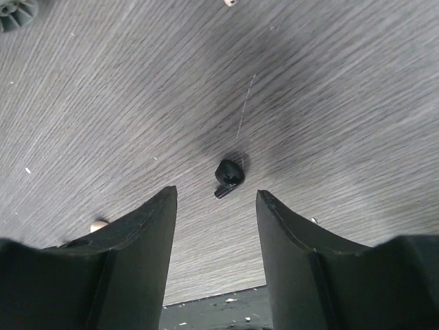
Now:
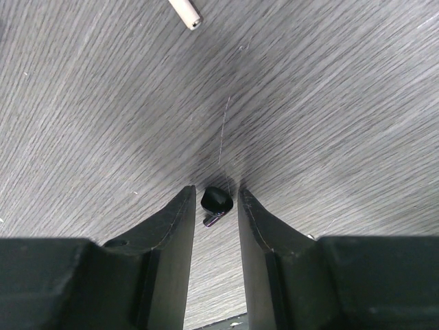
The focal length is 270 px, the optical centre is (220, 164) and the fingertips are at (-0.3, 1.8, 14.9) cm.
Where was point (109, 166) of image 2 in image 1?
[134, 130]
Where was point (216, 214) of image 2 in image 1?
[228, 185]
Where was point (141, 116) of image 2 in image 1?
[171, 85]
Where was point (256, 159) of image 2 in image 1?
[271, 137]
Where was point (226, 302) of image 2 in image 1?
[224, 276]
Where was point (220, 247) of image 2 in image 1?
[226, 221]
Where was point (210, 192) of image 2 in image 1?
[225, 165]
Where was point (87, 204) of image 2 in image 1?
[109, 165]
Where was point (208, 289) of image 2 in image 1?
[210, 262]
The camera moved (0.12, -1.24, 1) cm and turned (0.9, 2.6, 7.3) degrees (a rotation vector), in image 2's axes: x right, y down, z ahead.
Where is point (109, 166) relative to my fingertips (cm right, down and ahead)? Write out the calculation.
Same point in image 1: (134, 130)
Lens distortion: small
Without the rotation = (134, 130) rotated by (-0.9, -2.6, -7.3) degrees = (117, 146)
Parallax in y = 146 - 166 = -20 px
Pixels from centre = 146 - 164 = -18 px
Depth = (focal length · move down - pixels from centre · move ahead) / parallax = (270 · (-1.24) - (-18) · 1) / (-20) = (-334.8 - (-18)) / (-20) = -316.8 / (-20) = 15.8 cm
Right of the camera = (x - centre x) · depth / focal length = (109 - 220) · 15.8 / 270 = -6.5 cm
Down from the camera = (y - centre y) · depth / focal length = (166 - 164) · 15.8 / 270 = 0.1 cm
Offset = (right, down, depth) - fingertips = (-6.5, 0.1, 15.8) - (-0.3, 1.8, 14.9) = (-6.2, -1.7, 0.9) cm
If I closed now, would that point be between the fingertips? no
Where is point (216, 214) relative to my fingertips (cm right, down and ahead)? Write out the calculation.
Same point in image 1: (228, 185)
Lens distortion: small
Without the rotation = (228, 185) rotated by (-0.9, -2.6, -7.3) degrees = (219, 189)
Parallax in y = 189 - 214 = -25 px
Pixels from centre = 189 - 164 = 25 px
Depth = (focal length · move down - pixels from centre · move ahead) / parallax = (270 · (-1.24) - 25 · 1) / (-25) = (-334.8 - 25) / (-25) = -359.8 / (-25) = 14.4 cm
Right of the camera = (x - centre x) · depth / focal length = (216 - 220) · 14.4 / 270 = -0.2 cm
Down from the camera = (y - centre y) · depth / focal length = (214 - 164) · 14.4 / 270 = 2.7 cm
Offset = (right, down, depth) - fingertips = (-0.2, 2.7, 14.4) - (-0.3, 1.8, 14.9) = (0.1, 0.9, -0.5) cm
If I closed now, would that point be between the fingertips? yes
